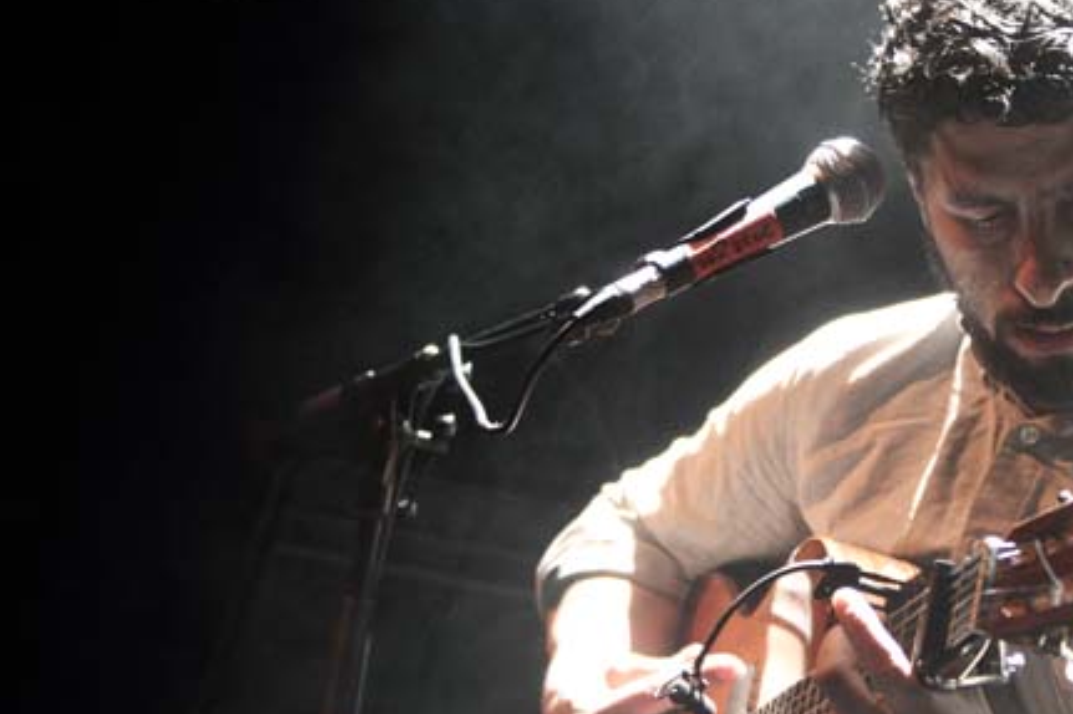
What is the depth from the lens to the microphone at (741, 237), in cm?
288.3
